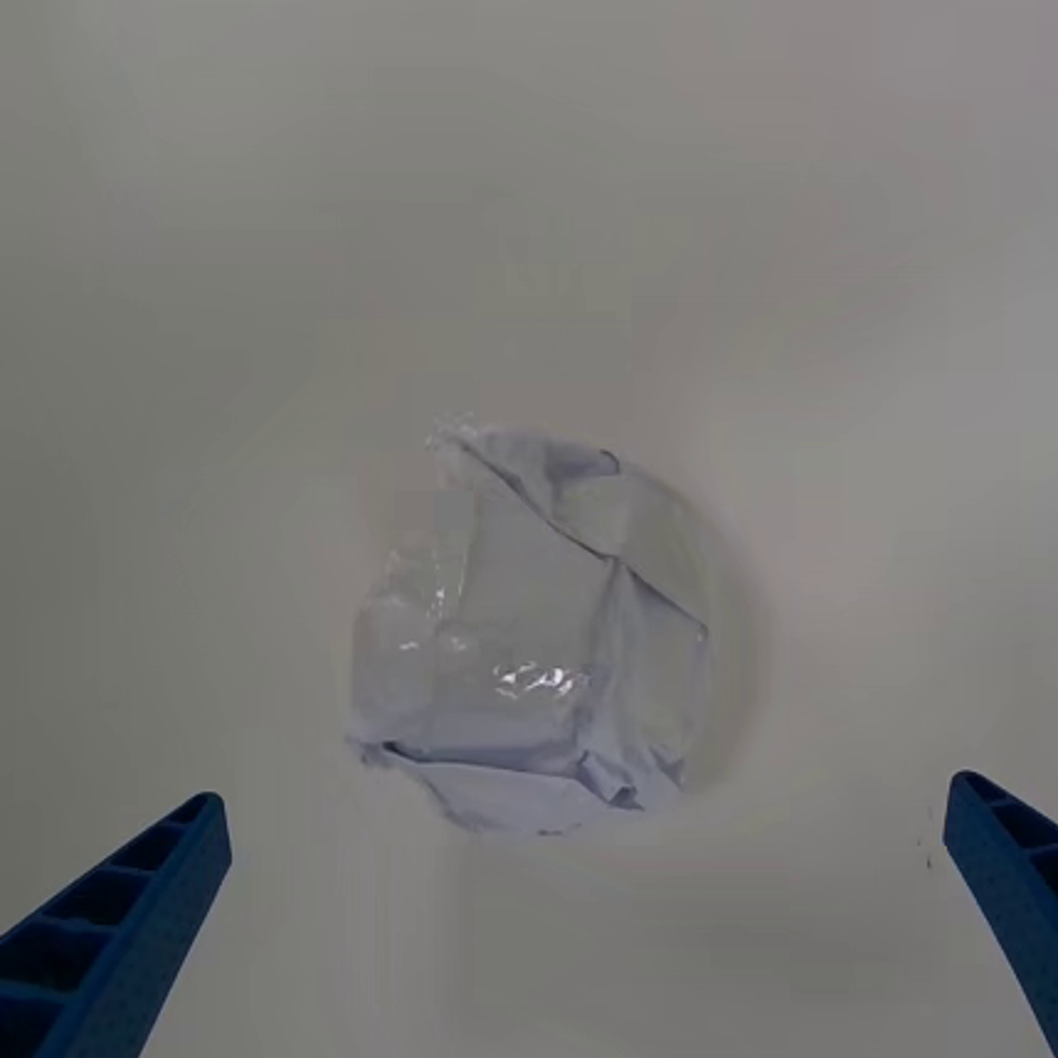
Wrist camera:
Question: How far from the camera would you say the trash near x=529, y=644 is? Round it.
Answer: 0.16 m or so.

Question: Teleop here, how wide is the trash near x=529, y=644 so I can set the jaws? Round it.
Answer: Looks like 0.06 m.

